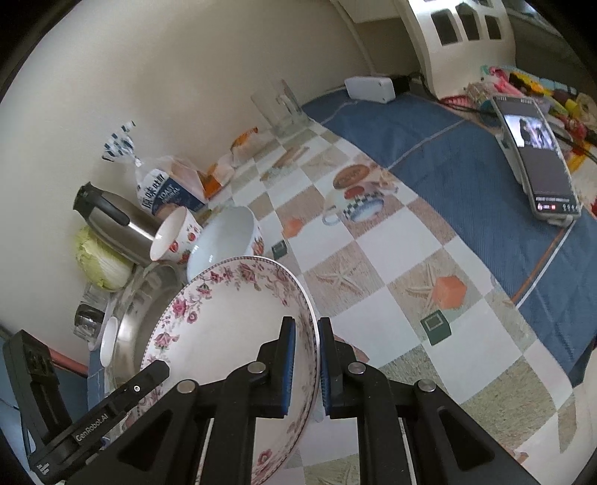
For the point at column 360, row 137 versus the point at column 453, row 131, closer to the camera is the point at column 453, row 131.
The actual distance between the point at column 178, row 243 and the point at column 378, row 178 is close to 31.0 cm.
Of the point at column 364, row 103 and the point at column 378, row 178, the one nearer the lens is the point at column 378, row 178.
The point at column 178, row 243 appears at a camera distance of 32.7 cm.
